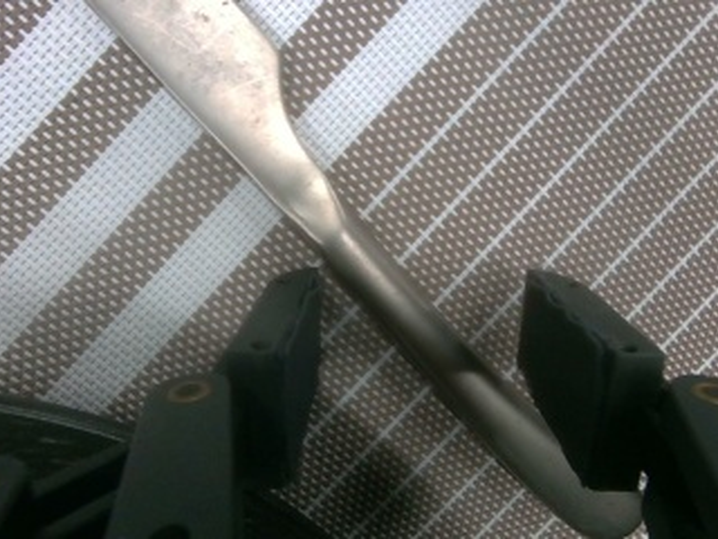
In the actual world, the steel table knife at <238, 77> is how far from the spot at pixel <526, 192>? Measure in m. Around 0.065 m.
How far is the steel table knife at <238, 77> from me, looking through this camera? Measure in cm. The depth is 9.4 cm.
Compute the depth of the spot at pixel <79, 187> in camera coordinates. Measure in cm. Approximately 9.8 cm.
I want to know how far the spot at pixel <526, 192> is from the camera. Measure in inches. Approximately 4.3 in.
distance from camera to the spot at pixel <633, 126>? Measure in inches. 4.3 in from the camera.
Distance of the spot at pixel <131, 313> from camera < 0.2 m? Yes
